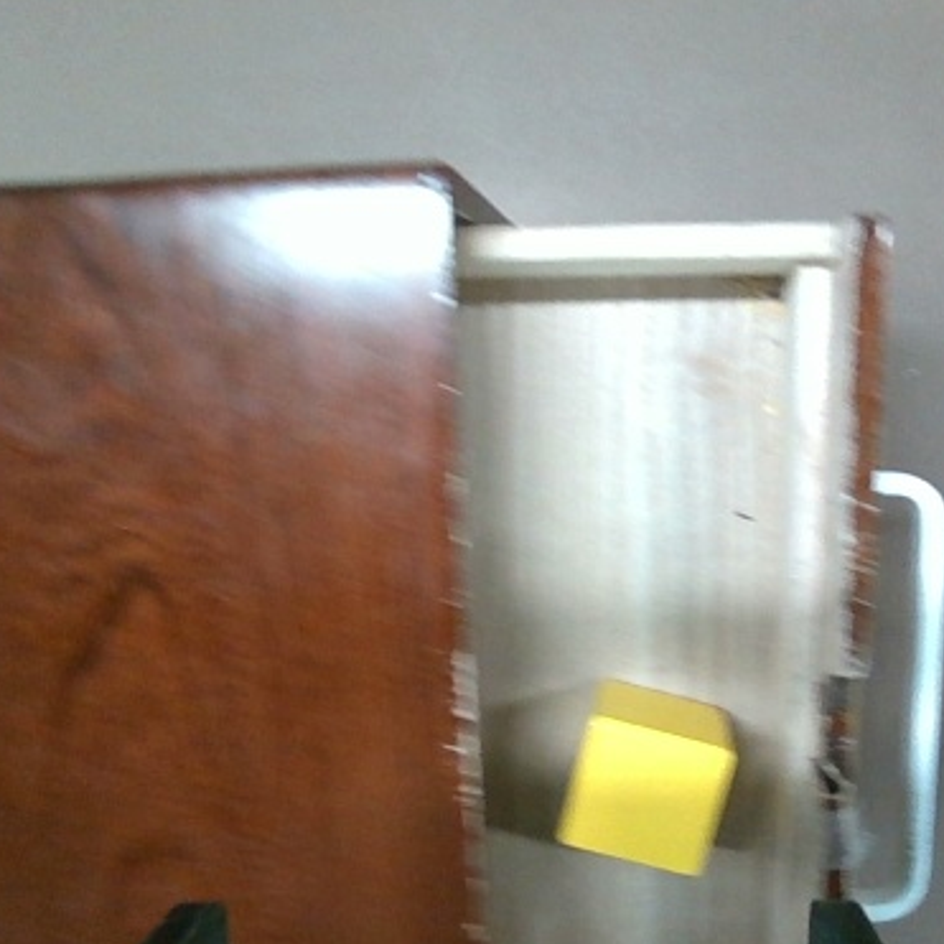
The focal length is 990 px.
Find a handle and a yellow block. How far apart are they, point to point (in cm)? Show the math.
Handle: at (889, 904), depth ≈ 36.7 cm
Yellow block: at (657, 759), depth ≈ 33.5 cm
Difference in the image plane ≈ 10.8 cm
Depth difference = 36.7 - 33.5 = 3.2 cm
Straight-line distance = √(difference in the image plane² + depth difference²) = √(10.8² + 3.2²) = 11.3 cm
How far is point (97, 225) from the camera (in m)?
0.28
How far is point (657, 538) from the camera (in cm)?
37.2
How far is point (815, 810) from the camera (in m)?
0.36
